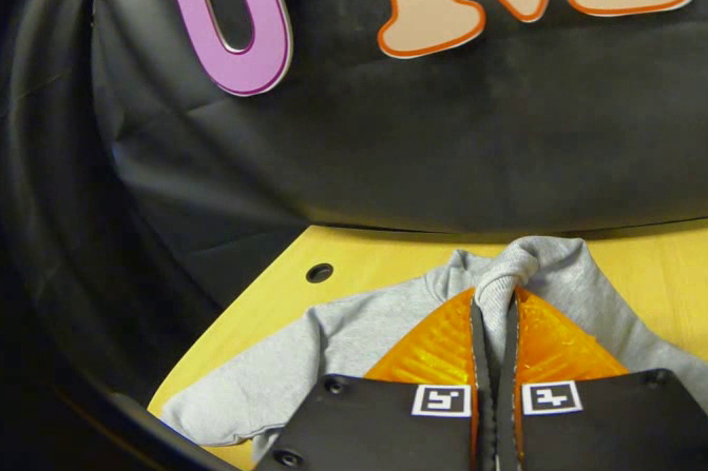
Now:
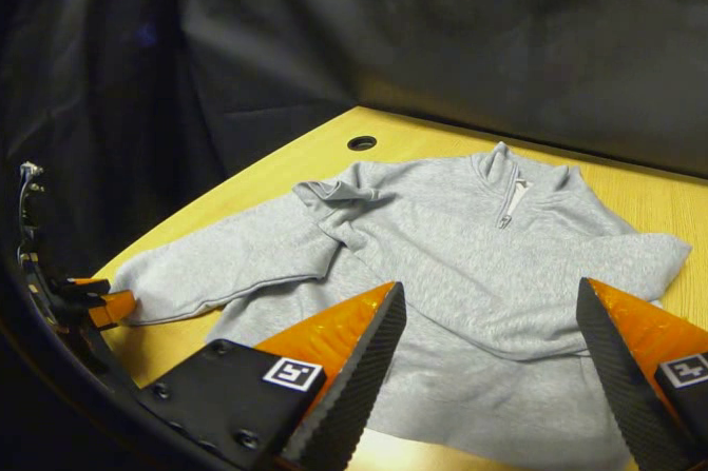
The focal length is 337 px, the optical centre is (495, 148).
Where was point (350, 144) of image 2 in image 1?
[309, 276]
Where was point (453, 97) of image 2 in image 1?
[393, 207]
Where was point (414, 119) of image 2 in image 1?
[368, 232]
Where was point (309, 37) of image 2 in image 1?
[232, 172]
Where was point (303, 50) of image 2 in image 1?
[232, 185]
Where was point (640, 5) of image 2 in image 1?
[564, 56]
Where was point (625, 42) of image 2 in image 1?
[557, 107]
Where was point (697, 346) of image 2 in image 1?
on the gripper
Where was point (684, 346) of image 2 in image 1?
on the gripper
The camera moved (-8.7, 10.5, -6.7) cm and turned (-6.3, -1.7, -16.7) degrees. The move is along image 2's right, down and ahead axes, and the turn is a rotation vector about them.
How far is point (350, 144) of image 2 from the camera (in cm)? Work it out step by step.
Match in image 1: (309, 276)
Lens distortion: too large to triangulate
Depth ≈ 58.5 cm
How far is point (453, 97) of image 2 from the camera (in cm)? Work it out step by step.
Match in image 1: (393, 207)
Lens distortion: too large to triangulate
Depth ≈ 58.8 cm
